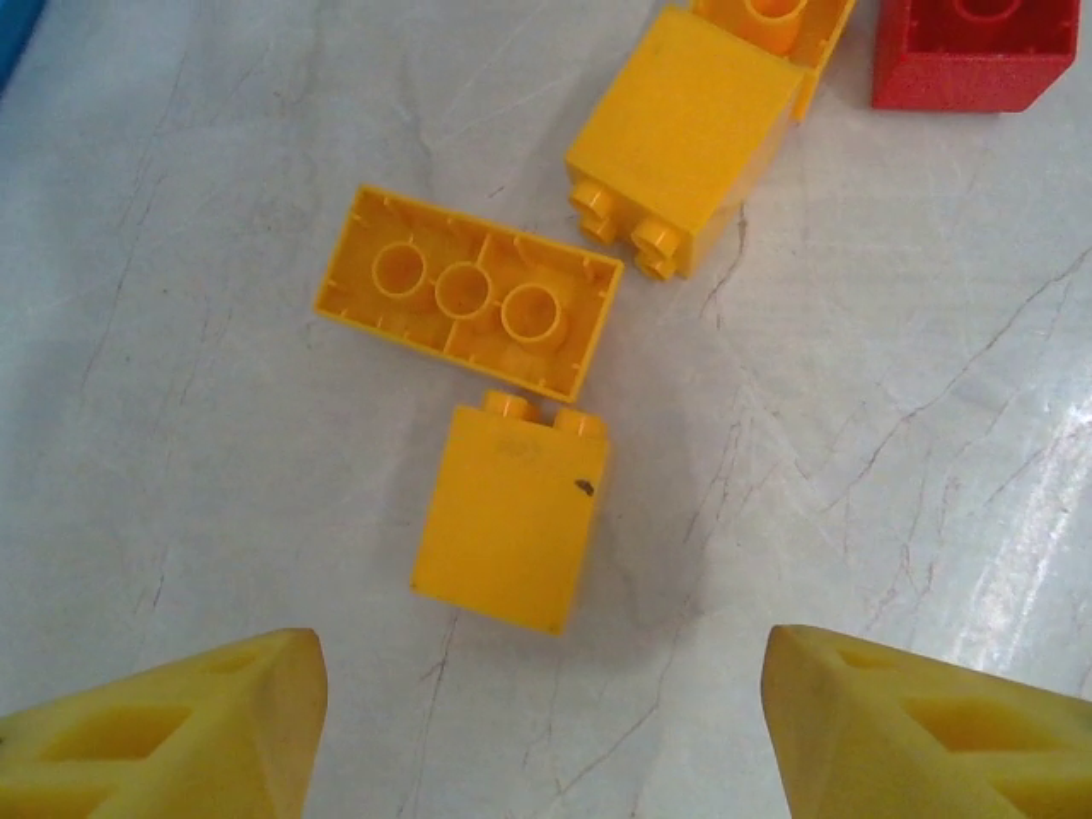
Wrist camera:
compared to the yellow brick @ (688, 127), the yellow lego @ (517, 495) is more to the left in this shot.
To reach the yellow lego @ (517, 495), the orange lego @ (794, 29) would have to move horizontally in the image, toward the left.
The way the yellow brick @ (688, 127) must go, vertically in the frame, to land at the yellow lego @ (517, 495) is down.
Looking at the image, the yellow lego @ (517, 495) is positioned relative to the orange lego @ (794, 29) in this vertical direction: down.
